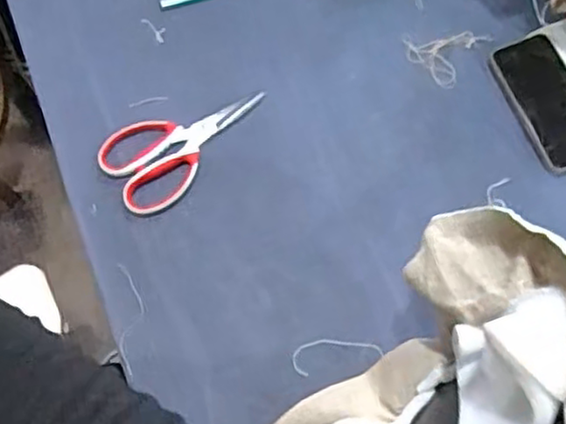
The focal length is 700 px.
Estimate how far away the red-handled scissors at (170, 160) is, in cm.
78.7
